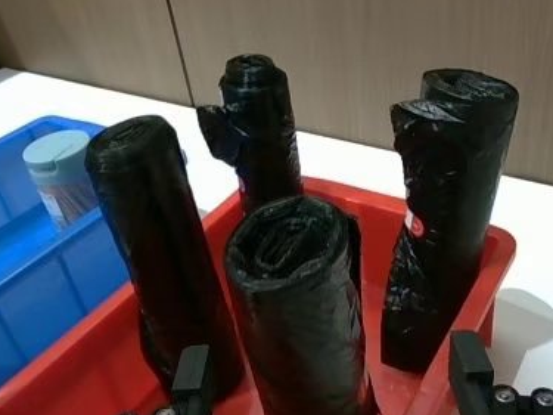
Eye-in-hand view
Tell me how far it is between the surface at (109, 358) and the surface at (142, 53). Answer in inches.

17.6 in

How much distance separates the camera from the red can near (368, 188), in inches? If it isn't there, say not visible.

not visible

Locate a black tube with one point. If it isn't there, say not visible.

(301, 328)

